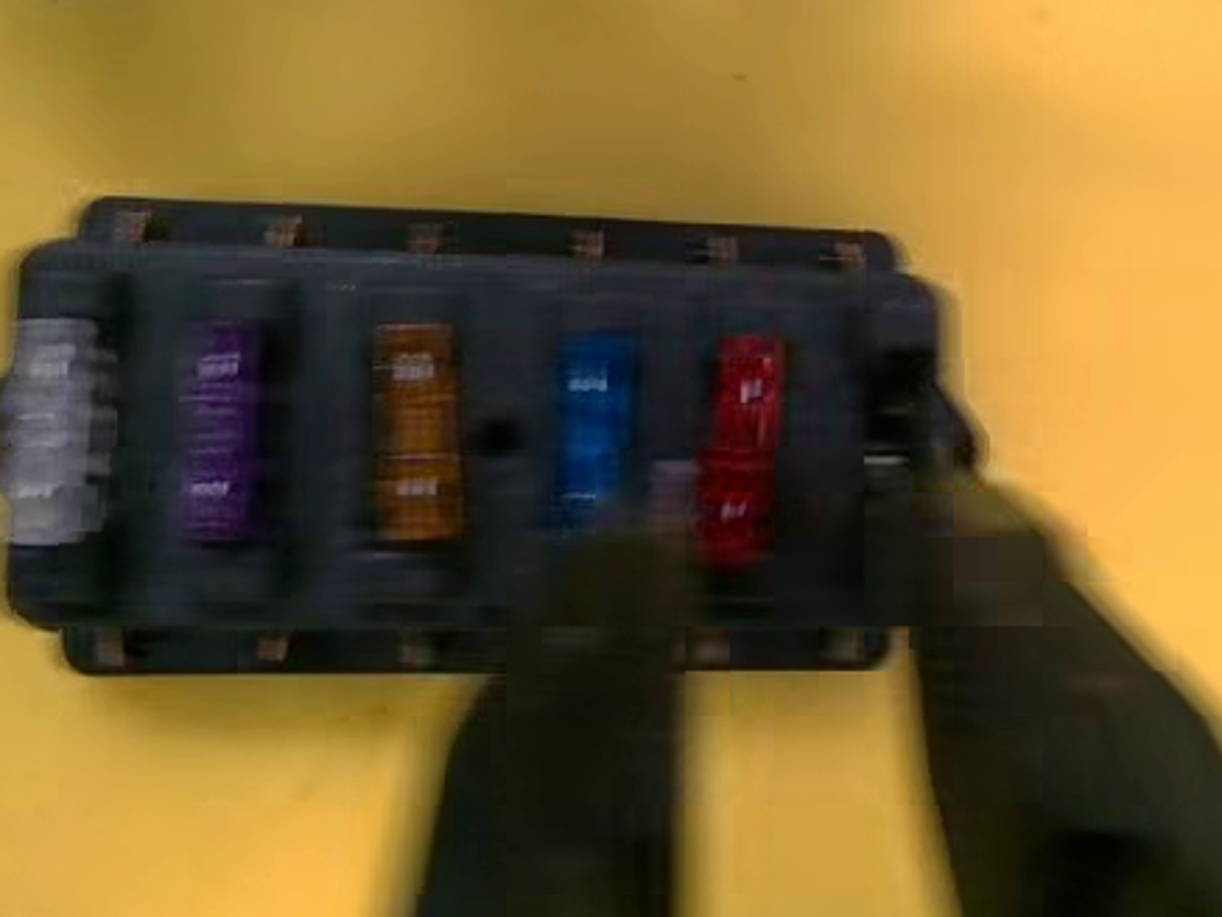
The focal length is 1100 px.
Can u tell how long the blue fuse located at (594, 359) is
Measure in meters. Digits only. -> 0.019
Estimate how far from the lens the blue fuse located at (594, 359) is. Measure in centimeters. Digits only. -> 11.1
